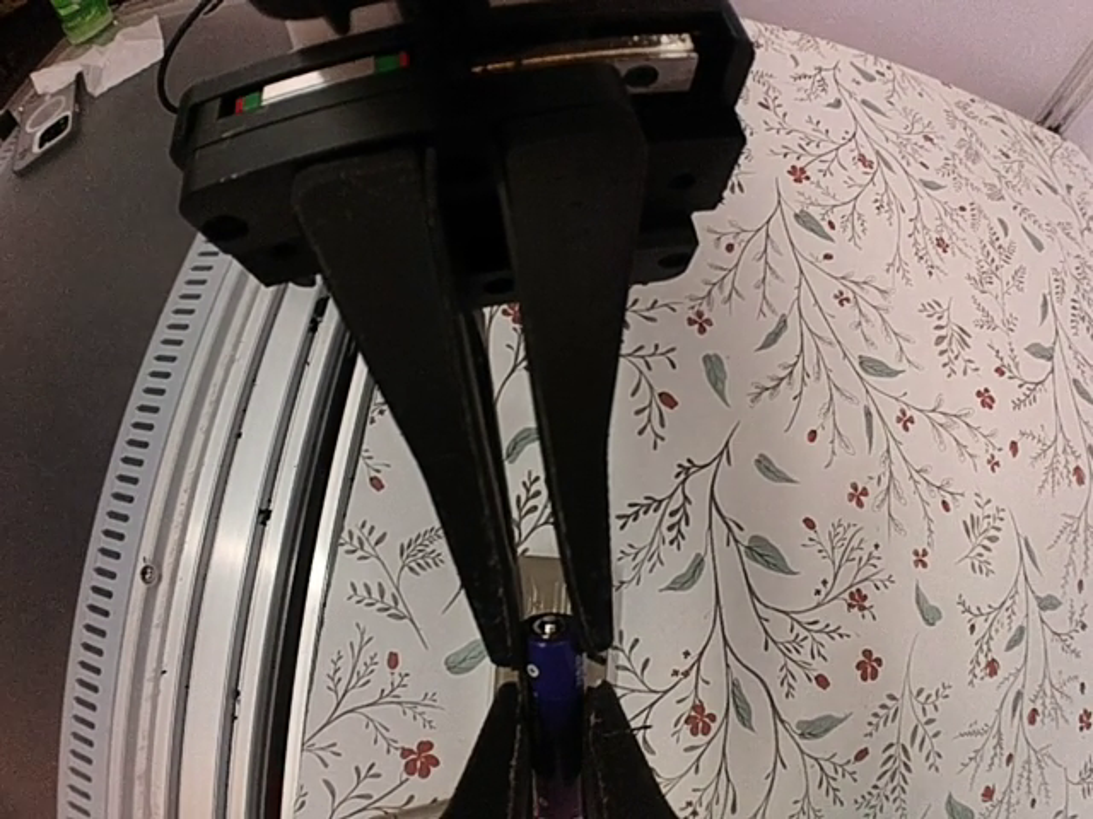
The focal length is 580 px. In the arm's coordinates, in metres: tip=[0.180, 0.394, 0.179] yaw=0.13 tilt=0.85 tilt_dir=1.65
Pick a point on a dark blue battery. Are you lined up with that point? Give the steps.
Dark blue battery: pixel (555, 661)
Spot straight below the gripper: (556, 702)
Gap right in the image ≈ 0.000 m
Gap up in the image ≈ 0.008 m
Image right, in the arm's axes = (cos(yaw), sin(yaw)) = (cos(0.13), sin(0.13)) = (0.992, 0.130)
Image up, in the arm's axes = (-sin(yaw), cos(yaw)) = (-0.130, 0.992)
Move = gap right × image right + gap up × image up = 0.000 × (0.992, 0.130) + 0.008 × (-0.130, 0.992) = (-0.001, 0.008) m
New position = tip + move = (0.180, 0.394) + (-0.001, 0.008) = (0.179, 0.402) m
Distance to move = √((-0.001)² + 0.008²) = 0.008 m
Lined up (within 0.02 m)? 0.008 < 0.02, so yes
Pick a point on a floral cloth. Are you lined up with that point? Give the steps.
Floral cloth: pixel (851, 442)
Spot straight below the gripper: (556, 702)
Gap right in the image ≈ 0.178 m
Gap up in the image ≈ 0.106 m
Image right, in the arm's axes = (cos(yaw), sin(yaw)) = (cos(0.13), sin(0.13)) = (0.992, 0.130)
Image up, in the arm's axes = (-sin(yaw), cos(yaw)) = (-0.130, 0.992)
Move = gap right × image right + gap up × image up = 0.178 × (0.992, 0.130) + 0.106 × (-0.130, 0.992) = (0.163, 0.128) m
New position = tip + move = (0.180, 0.394) + (0.163, 0.128) = (0.343, 0.522) m
Distance to move = √(0.163² + 0.128²) = 0.207 m
Lined up (within 0.02 m)? 0.207 ≥ 0.02, so no
